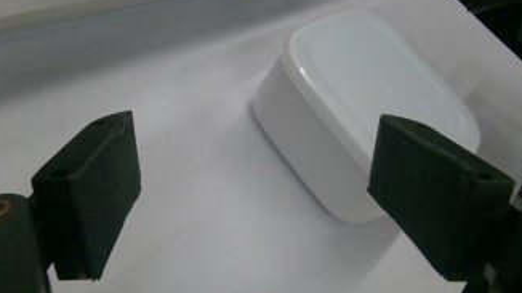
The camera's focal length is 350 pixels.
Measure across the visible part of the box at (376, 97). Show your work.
Real size ≈ 12.0 cm
Edge pixels: (291, 168), (424, 59)
Apparent size = √((424 - 291)² + (168 - 59)²) = 172 px
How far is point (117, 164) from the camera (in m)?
0.09
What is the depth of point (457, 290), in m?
0.24
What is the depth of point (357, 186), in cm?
19.5
